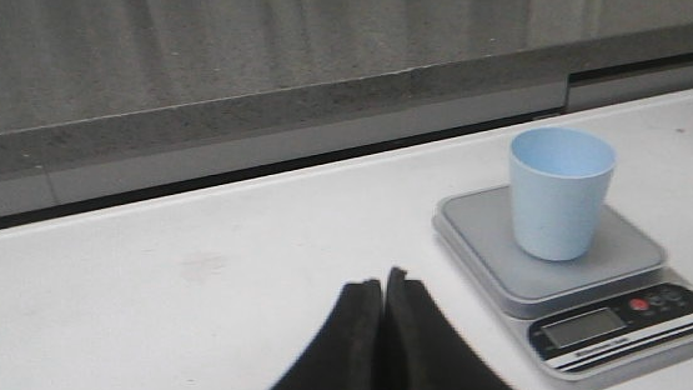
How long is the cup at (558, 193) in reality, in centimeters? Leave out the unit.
10.2
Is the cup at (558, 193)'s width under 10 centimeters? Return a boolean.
True
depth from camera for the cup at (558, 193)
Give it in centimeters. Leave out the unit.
42.9
